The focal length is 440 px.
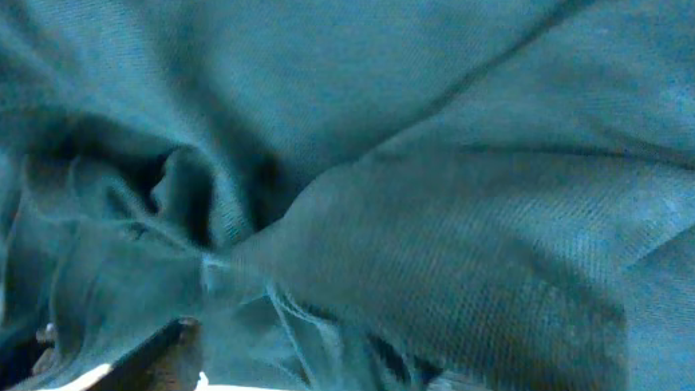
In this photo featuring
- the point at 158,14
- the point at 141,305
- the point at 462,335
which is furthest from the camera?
the point at 141,305

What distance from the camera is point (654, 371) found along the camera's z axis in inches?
4.34

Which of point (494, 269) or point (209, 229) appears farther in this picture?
point (209, 229)

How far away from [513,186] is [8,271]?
176mm

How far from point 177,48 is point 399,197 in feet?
0.216

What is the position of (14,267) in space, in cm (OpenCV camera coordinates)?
(-12.6, 2.7, 15.4)

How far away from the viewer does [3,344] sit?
0.545 ft

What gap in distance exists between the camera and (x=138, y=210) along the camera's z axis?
114 mm

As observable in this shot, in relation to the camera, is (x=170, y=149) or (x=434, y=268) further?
(x=170, y=149)

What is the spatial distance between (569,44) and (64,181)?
0.423 ft

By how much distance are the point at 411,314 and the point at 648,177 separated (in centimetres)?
5.1

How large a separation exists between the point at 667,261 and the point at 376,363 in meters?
0.071

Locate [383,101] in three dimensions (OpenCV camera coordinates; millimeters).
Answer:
(8, -23, 104)

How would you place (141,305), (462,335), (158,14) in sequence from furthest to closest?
(141,305) → (158,14) → (462,335)

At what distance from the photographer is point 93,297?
163 mm

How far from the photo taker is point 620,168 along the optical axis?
0.086 metres

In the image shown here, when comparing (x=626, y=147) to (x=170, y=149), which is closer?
(x=626, y=147)

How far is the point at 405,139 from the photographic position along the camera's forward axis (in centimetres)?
10.1

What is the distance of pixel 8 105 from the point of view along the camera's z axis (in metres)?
0.123

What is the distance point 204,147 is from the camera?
0.358 feet

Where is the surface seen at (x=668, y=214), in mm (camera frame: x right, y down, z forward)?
(58, 3, 84)

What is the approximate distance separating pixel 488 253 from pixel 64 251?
149mm

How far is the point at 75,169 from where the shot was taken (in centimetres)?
11.5
